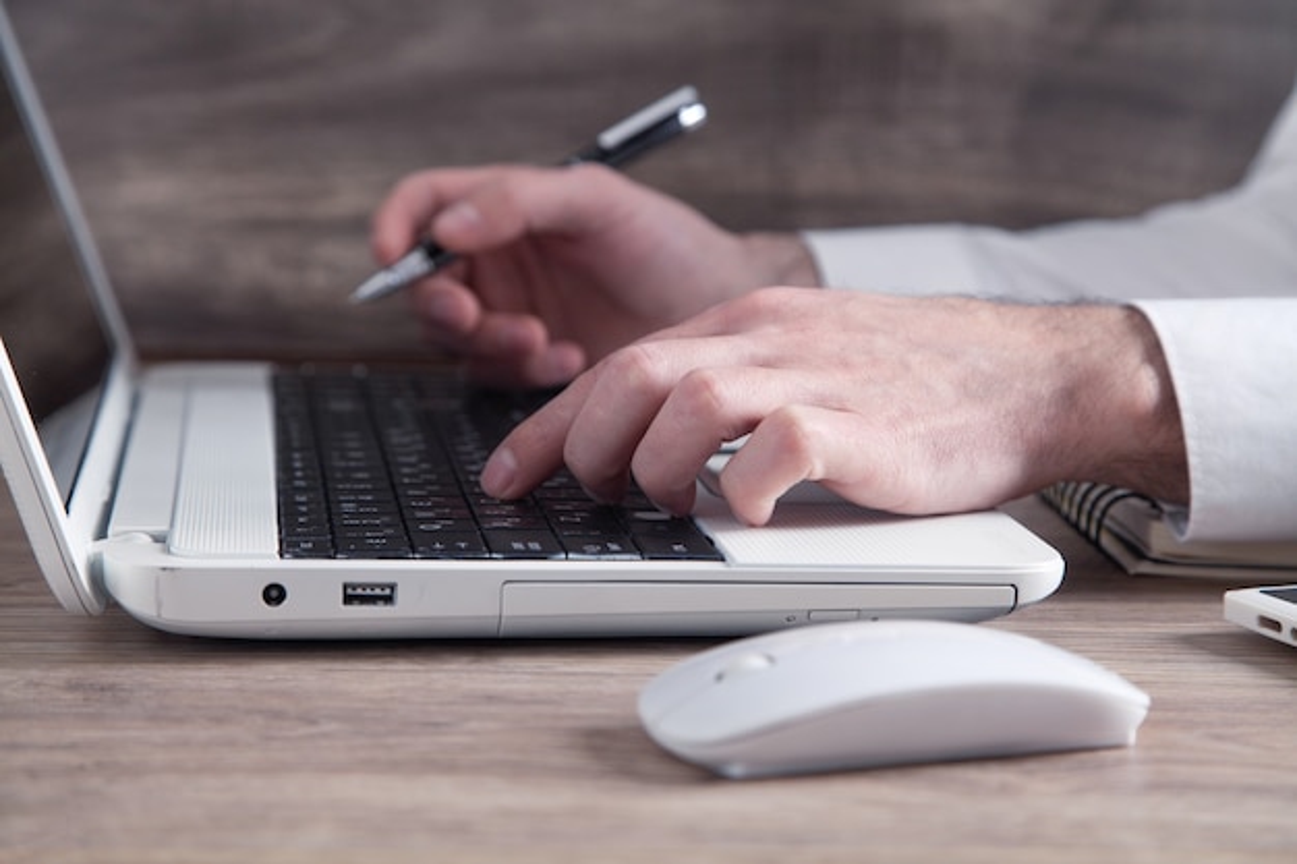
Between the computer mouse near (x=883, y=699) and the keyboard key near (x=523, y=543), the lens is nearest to the computer mouse.
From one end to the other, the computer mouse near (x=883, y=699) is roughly four inches.
